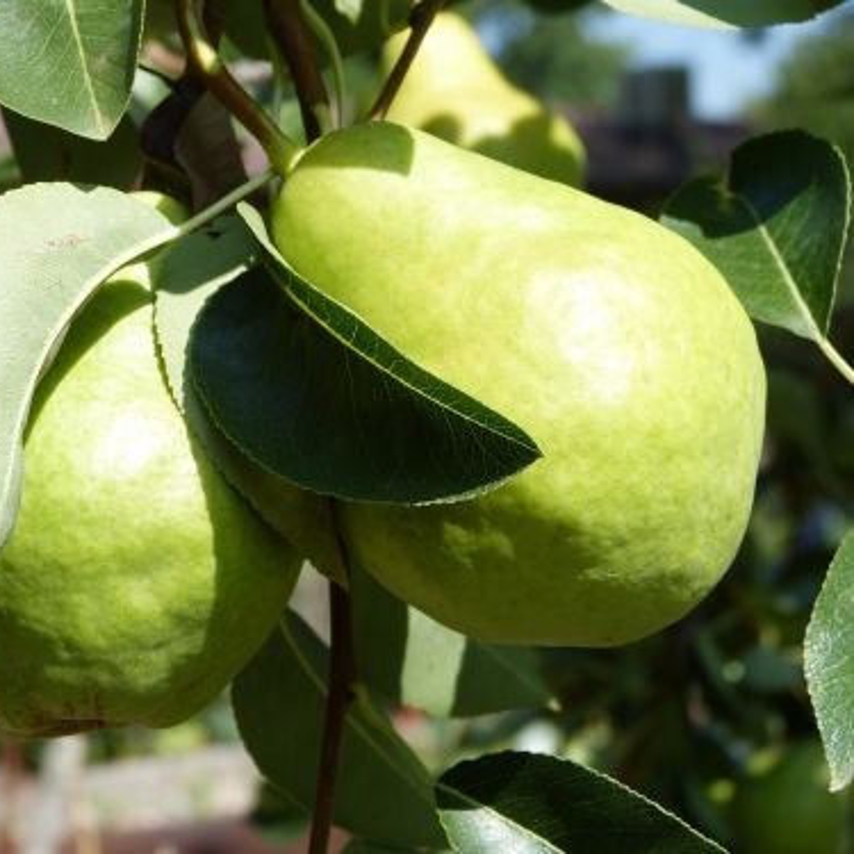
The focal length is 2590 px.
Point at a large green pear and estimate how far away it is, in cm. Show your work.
Location: (554, 374)
Edges: (376, 124), (682, 611)
Size in the image = sqrt((682 - 376)^2 + (611 - 124)^2) = 575 px
Real size: about 9.3 cm
Depth = focal length * real size / size in the image = 2590 * 9.3 / 575 = 41.9 cm
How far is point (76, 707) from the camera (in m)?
0.440
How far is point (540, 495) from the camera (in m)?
0.410
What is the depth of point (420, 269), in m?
0.425
